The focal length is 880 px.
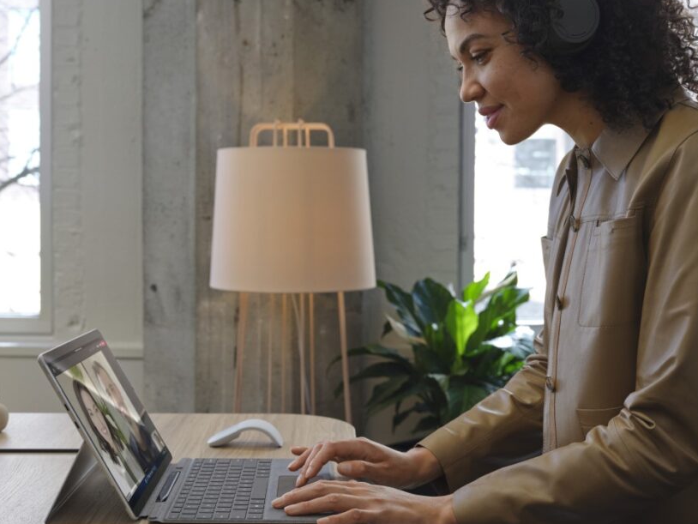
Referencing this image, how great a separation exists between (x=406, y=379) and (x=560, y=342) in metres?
1.60

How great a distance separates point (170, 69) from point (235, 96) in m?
0.27

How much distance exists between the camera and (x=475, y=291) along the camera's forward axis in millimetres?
2974

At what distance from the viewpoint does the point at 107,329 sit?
11.4ft

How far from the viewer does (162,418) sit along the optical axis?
1.79 m

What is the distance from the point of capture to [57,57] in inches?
136

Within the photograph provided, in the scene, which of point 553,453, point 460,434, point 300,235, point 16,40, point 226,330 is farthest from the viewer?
point 16,40

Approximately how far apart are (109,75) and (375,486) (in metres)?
2.70

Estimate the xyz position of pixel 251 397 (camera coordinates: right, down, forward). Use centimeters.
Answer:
(-33, 46, 298)

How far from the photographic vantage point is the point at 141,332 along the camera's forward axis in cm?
348

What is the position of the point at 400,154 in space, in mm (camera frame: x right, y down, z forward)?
(195, -410, 3359)

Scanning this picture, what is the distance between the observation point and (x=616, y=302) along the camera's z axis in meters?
1.15

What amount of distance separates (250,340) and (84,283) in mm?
916

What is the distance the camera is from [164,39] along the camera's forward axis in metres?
3.05

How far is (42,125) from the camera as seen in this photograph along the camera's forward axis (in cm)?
348

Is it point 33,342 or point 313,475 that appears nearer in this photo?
point 313,475

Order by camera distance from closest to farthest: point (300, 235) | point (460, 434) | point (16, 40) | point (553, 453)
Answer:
point (553, 453), point (460, 434), point (300, 235), point (16, 40)

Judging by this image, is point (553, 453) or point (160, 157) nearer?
point (553, 453)

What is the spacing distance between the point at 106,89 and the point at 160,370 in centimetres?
118

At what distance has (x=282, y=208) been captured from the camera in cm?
248

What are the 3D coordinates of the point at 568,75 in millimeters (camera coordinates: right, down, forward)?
(306, -261, 1227)

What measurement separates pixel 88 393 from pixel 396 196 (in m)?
2.22

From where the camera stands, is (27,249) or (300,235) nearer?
(300,235)
